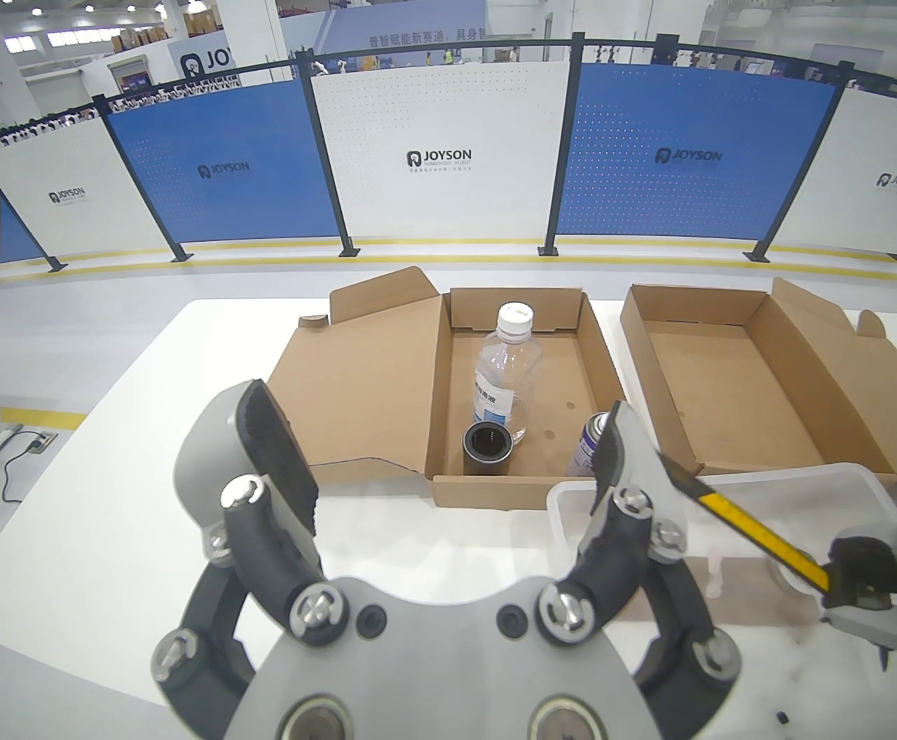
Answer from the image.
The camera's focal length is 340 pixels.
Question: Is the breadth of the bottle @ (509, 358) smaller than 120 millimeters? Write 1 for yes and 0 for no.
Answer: 1

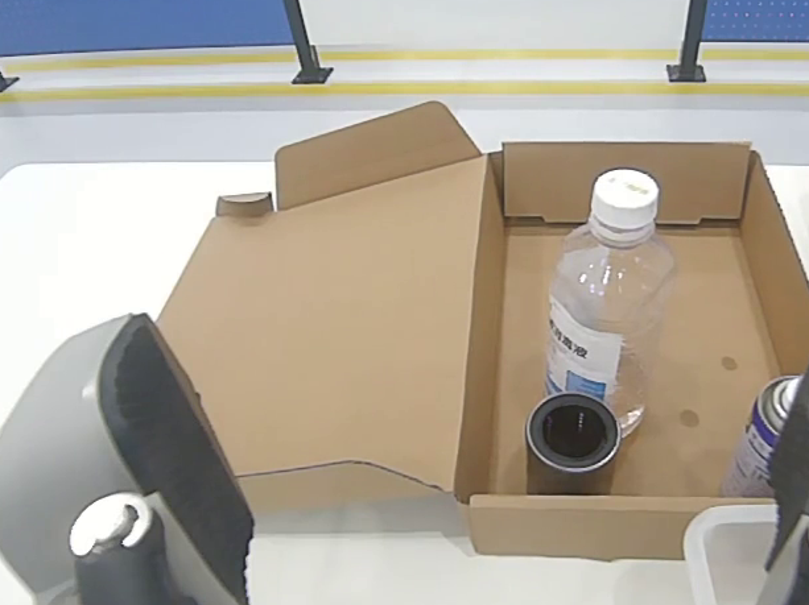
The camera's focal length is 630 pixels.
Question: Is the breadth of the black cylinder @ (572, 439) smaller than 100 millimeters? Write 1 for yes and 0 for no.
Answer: 1

